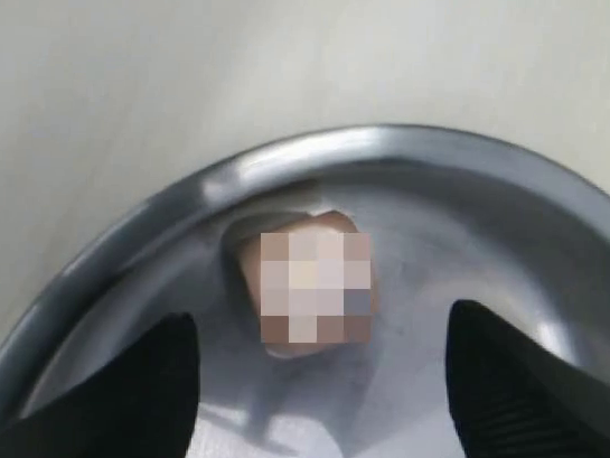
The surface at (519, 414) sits 8.5 centimeters from the camera.
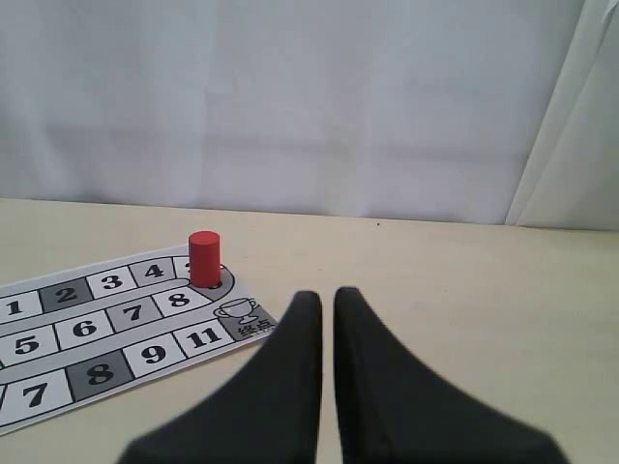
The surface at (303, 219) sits 71.8 centimeters from the camera.
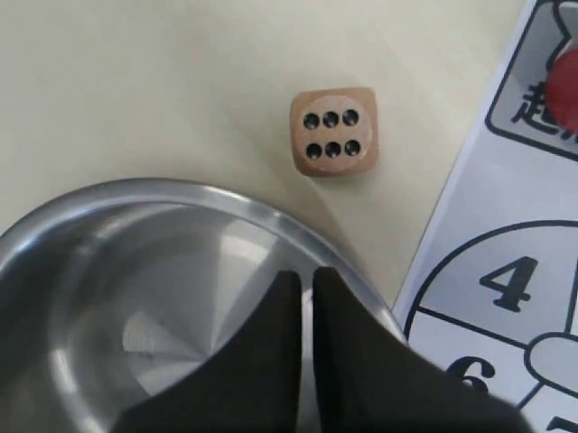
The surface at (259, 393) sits 6.1 centimeters from the camera.
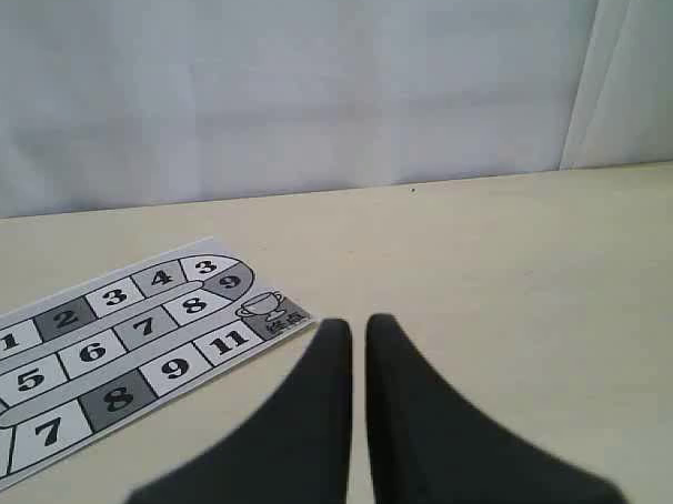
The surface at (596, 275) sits 50.9 centimeters from the camera.
